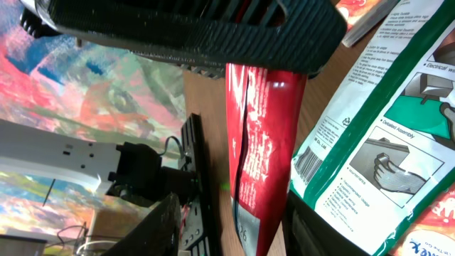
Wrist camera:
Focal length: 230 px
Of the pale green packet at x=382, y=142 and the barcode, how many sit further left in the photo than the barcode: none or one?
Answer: none
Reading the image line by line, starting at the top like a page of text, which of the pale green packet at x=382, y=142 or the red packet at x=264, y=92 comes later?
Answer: the pale green packet
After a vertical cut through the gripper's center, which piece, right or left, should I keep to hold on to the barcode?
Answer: right
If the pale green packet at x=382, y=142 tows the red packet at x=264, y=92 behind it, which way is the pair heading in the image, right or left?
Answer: right
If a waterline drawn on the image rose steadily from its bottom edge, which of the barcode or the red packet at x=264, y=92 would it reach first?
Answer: the barcode
